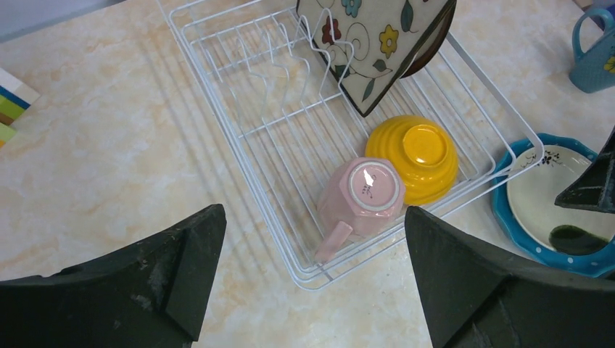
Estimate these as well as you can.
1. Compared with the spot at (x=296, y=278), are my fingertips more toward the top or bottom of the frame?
top
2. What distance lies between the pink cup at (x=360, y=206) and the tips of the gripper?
14 centimetres
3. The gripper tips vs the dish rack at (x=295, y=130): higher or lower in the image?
lower
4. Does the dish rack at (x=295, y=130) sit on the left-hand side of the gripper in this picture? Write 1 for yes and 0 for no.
1
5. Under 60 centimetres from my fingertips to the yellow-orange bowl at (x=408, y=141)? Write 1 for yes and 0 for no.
1
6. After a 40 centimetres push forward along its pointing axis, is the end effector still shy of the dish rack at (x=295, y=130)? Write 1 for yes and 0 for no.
0
